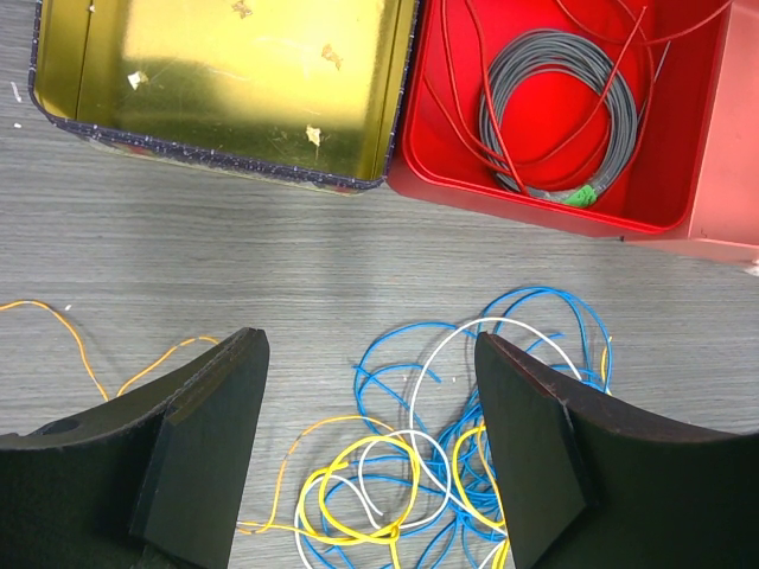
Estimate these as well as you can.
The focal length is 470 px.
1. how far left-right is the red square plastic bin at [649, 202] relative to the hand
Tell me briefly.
Close to 19 cm to the right.
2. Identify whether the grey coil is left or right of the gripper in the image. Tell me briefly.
It's right for the grey coil.
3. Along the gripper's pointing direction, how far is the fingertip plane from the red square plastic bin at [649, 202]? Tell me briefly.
About 16 cm, forward only.
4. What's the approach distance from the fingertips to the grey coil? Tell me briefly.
Still 23 cm.
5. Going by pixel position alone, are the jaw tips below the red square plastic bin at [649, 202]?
Yes.
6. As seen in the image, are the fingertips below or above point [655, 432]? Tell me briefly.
The fingertips appear above point [655, 432] in the image.
